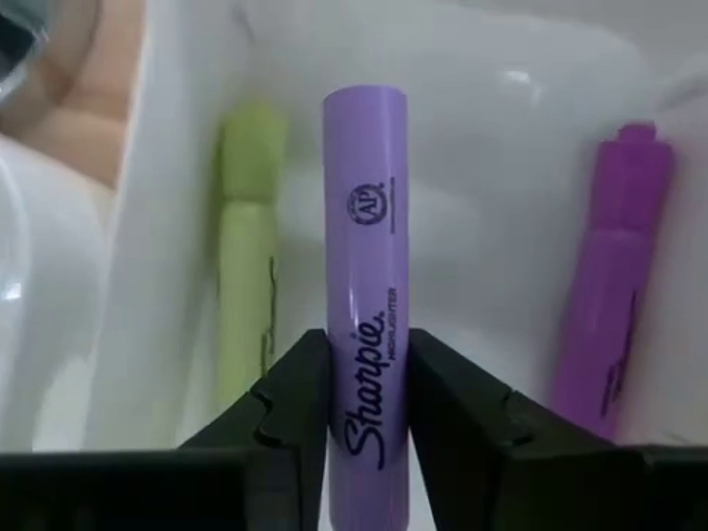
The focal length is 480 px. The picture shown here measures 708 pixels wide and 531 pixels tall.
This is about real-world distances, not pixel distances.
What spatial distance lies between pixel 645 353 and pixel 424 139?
3.40 inches

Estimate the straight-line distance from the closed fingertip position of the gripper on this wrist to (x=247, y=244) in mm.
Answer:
46

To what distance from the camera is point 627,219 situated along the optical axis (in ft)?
0.427

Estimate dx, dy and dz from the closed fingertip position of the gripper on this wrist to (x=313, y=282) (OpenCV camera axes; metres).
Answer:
(-0.016, -0.014, 0.038)

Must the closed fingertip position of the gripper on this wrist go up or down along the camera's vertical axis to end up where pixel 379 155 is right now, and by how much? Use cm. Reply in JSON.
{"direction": "up", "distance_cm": 4.0}

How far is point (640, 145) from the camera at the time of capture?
130 millimetres

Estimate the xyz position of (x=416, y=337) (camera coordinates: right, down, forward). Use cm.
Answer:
(1.3, 1.5, 9.9)

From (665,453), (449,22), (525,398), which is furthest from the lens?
(449,22)

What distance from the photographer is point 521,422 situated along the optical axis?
0.212 feet

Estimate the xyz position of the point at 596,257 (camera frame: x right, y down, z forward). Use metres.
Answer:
(0.065, -0.002, 0.132)

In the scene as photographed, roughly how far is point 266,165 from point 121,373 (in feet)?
0.213

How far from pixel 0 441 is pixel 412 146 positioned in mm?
122

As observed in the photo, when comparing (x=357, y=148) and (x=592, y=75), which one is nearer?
(x=357, y=148)

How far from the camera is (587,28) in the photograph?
14.0 centimetres

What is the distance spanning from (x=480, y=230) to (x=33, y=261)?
0.380 ft

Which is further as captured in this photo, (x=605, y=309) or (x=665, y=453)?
(x=605, y=309)

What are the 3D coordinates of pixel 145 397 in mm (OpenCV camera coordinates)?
(-54, 34, 119)

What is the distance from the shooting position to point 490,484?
6.2 cm

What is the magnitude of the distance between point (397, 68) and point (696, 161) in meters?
0.089

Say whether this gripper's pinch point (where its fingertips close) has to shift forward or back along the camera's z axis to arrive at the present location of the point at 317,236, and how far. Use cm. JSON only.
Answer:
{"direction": "forward", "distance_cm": 3.8}

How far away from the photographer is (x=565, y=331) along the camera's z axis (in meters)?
0.135

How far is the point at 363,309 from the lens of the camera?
0.296 ft

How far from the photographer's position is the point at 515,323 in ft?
0.484

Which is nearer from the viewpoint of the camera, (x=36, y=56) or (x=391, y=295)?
(x=391, y=295)

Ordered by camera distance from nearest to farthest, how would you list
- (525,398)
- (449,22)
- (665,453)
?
1. (665,453)
2. (525,398)
3. (449,22)

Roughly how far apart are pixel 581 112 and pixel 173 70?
0.115m

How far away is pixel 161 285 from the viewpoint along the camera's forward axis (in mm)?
117
